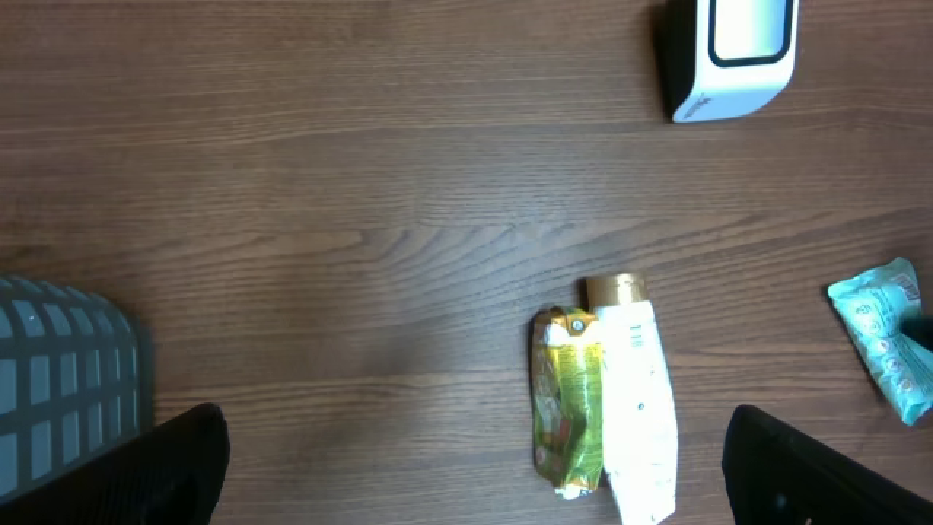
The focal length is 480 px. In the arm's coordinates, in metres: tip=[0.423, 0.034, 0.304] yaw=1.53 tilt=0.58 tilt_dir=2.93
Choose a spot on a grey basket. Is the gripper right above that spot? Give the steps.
Grey basket: at (76, 350)
Spot straight below the gripper: (426, 344)
Offset right in the image: about -0.212 m
Offset up in the image: about 0.001 m
Image right, in the arm's axes = (cos(yaw), sin(yaw)) = (cos(1.53), sin(1.53)) = (0.041, 0.999)
Image up, in the arm's axes = (-sin(yaw), cos(yaw)) = (-0.999, 0.041)
Move = offset right * image right + offset up * image up = -0.212 * (0.041, 0.999) + 0.001 * (-0.999, 0.041) = (-0.010, -0.212) m
New position = tip + move = (0.423, 0.034) + (-0.010, -0.212) = (0.413, -0.178) m
Distance to move = sqrt((-0.010)^2 + (-0.212)^2) = 0.212 m
Lined up (within 0.02 m)? 0.212 >= 0.02, so no
